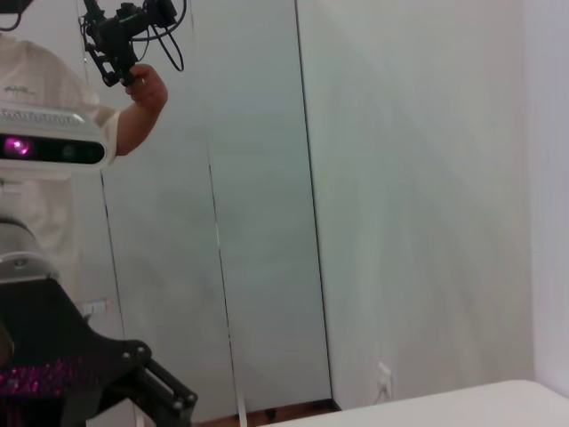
- What's the depth to point (391, 227)? Answer in feet.
- 4.4 ft or so.
- Is the camera more than 4 ft away from point (308, 120)? Return a boolean.
- true
- Which is further into the scene, point (485, 322) or point (532, 269)?
- Point (485, 322) is more distant.
- Which one is less deep in the scene, point (396, 404) or point (404, 394)?
- Point (396, 404) is nearer.
- camera to point (123, 234) distance pls
Answer in feet.
- I'd estimate 5.6 ft.
